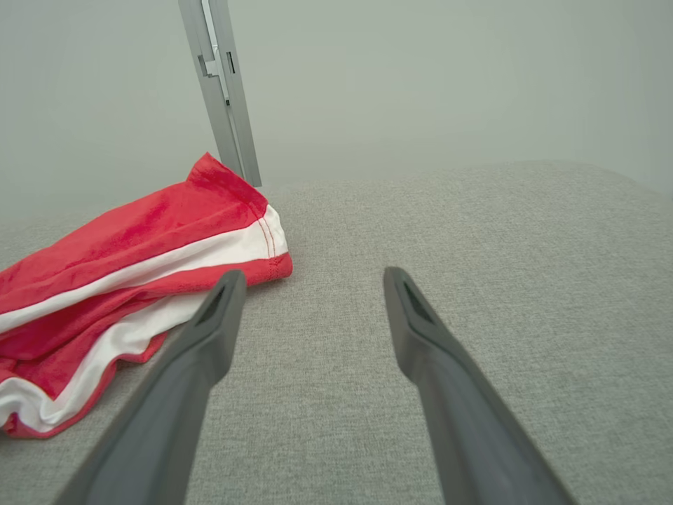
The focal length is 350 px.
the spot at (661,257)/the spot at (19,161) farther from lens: spot at (19,161)
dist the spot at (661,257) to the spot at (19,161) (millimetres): 1038
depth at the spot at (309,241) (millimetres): 307
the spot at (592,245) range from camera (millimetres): 290
